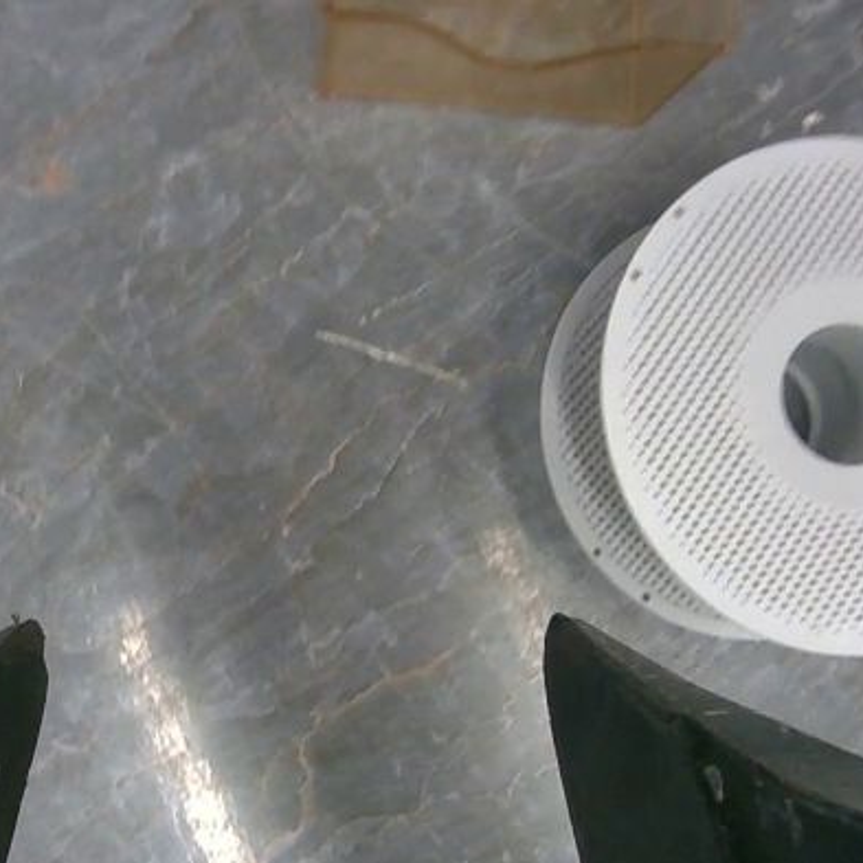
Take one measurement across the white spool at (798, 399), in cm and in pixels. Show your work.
Real size ≈ 19.4 cm
Edge pixels: (798, 141), (798, 646)
Apparent size = 646 - 141 = 505 px
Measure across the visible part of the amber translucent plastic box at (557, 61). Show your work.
Real size ≈ 15.1 cm
Edge pixels: (323, 61), (708, 61)
Apparent size = 708 - 323 = 385 px
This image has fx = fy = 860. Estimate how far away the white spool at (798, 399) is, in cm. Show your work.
Distance from the camera = focal length × real size / apparent size = 860 × 19.4 / 505 = 33.0 cm
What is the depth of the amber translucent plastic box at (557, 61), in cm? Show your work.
Distance from the camera = focal length × real size / apparent size = 860 × 15.1 / 385 = 33.7 cm
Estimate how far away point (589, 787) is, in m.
0.13
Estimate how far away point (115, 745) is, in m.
0.36
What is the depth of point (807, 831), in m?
0.07
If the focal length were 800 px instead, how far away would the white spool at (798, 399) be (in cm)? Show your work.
Distance from the camera = focal length × real size / apparent size = 800 × 19.4 / 505 = 30.7 cm
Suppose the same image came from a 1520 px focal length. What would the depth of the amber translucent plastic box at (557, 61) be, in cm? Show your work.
Distance from the camera = focal length × real size / apparent size = 1520 × 15.1 / 385 = 59.6 cm
